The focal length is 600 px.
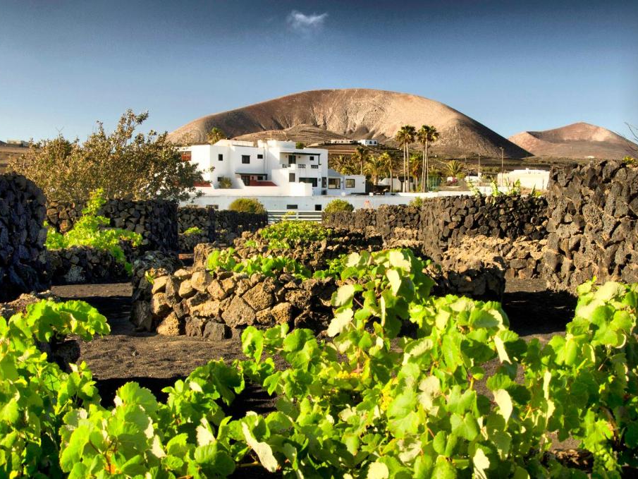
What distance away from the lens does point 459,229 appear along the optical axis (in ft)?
55.8

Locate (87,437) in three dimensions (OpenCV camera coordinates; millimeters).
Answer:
(-719, 614, 1864)

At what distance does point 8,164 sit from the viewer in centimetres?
2958

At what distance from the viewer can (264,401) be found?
194 inches

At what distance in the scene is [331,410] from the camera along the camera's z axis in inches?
121

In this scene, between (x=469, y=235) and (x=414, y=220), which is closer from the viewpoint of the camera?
(x=469, y=235)

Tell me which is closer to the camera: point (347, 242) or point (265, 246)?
point (265, 246)

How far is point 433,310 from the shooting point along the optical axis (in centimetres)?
289

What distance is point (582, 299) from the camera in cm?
312

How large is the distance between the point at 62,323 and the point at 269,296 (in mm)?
3622

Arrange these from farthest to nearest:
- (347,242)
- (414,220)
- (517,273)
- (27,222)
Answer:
(414,220), (347,242), (517,273), (27,222)

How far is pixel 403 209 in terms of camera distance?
25.4 meters

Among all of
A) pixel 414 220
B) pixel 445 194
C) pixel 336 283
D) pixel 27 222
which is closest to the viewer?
pixel 336 283

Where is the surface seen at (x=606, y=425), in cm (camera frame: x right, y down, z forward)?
(152, 98, 313)

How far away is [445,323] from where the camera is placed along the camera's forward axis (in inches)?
92.0

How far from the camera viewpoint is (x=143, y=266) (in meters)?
8.77

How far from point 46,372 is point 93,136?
28029 mm

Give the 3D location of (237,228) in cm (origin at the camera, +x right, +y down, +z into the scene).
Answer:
(-423, -55, 3092)

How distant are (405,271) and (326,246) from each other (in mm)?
11175

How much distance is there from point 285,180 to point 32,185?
5341 centimetres

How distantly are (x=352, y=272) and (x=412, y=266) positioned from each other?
1.02 feet

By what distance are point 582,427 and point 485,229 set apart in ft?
44.4

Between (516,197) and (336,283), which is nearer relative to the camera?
(336,283)
